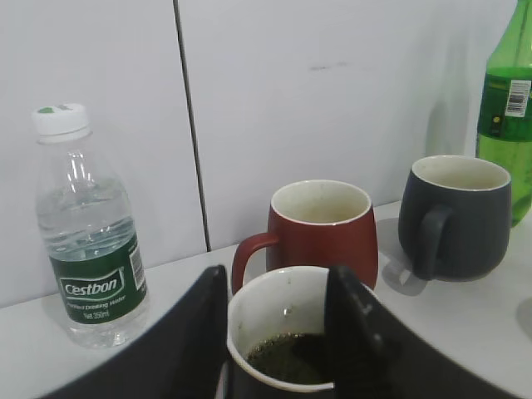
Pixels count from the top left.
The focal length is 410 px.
Q: Someone meant to say 'the left one' of the bottle located at (x=86, y=222) and the handle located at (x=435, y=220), as the camera sees them, but said 'the right one' by mistake. Which did they intend, the handle or the bottle located at (x=86, y=222)? Return JSON.
A: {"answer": "the bottle"}
Q: If this photo were mirrored left-to-right, would the bottle located at (x=86, y=222) then appear to the right of the handle? Return JSON.
A: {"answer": "yes"}
